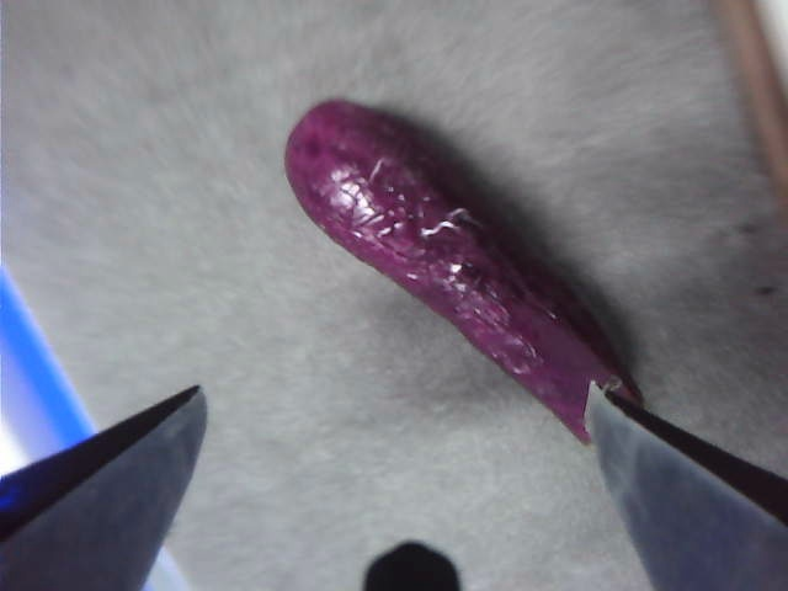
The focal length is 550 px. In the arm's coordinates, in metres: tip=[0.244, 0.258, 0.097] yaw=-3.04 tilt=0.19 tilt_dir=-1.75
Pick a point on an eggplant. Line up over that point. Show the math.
Eggplant: at (457, 265)
Spot straight below the gripper: (393, 330)
Gap right in the image ≈ 0.016 m
Gap up in the image ≈ 0.031 m
Image right, in the arm's axes = (cos(yaw), sin(yaw)) = (cos(-3.04), sin(-3.04)) = (-0.995, -0.101)
Image up, in the arm's axes = (-sin(yaw), cos(yaw)) = (0.101, -0.995)
Move = gap right · image right + gap up · image up = 0.016 · (-0.995, -0.101) + 0.031 · (0.101, -0.995) = (-0.013, -0.032) m
New position = tip + move = (0.244, 0.258) + (-0.013, -0.032) = (0.231, 0.226) m
Distance to move = √((-0.013)² + (-0.032)²) = 0.035 m
Lined up to begin with (within 0.02 m)? 0.035 ≥ 0.02, so no
